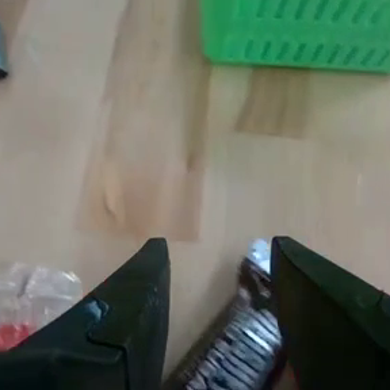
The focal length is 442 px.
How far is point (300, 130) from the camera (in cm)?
17.7
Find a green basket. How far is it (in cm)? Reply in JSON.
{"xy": [354, 2], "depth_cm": 15.0}
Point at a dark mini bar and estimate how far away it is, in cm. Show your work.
Pixel: (232, 344)
Endpoints: (202, 333), (275, 380)
Size in the image = √((275 - 202)² + (380 - 333)²) = 87 px
Real size ≈ 2.4 cm
Depth = focal length · real size / size in the image = 442 · 2.4 / 87 = 12.2 cm
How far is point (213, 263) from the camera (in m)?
0.15
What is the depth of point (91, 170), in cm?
16.1
